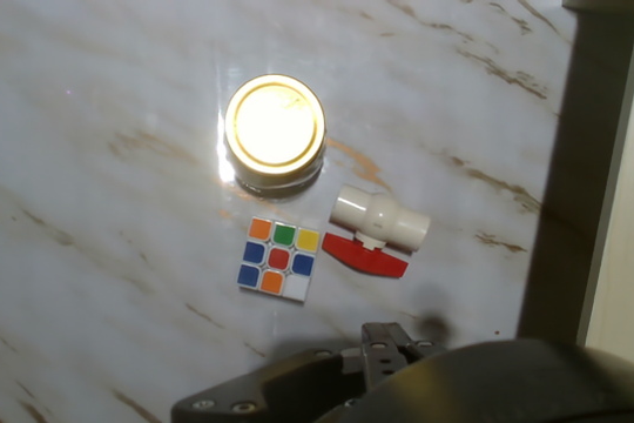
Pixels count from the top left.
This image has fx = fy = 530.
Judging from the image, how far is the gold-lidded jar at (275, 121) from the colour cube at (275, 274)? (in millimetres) approx. 114mm
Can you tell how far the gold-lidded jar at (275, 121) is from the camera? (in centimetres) approx. 37.0cm
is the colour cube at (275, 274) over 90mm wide no
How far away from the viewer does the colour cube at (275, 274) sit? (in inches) approx. 15.7in
